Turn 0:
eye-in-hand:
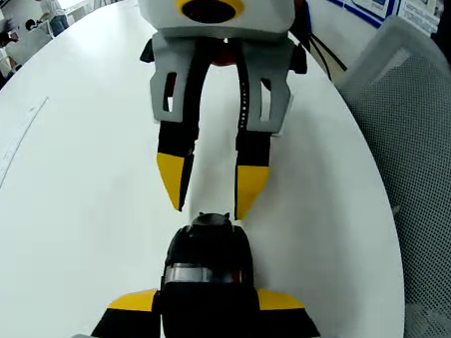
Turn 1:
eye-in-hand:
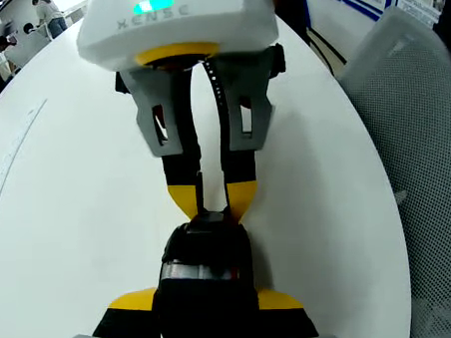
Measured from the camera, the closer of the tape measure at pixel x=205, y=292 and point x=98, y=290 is the tape measure at pixel x=205, y=292.
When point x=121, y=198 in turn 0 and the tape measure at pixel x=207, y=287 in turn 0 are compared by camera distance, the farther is point x=121, y=198 in turn 0.
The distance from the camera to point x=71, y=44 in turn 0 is 56 centimeters.
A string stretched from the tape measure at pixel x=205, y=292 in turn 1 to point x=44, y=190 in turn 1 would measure 26 centimeters.
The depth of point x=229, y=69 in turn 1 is 11 centimeters.
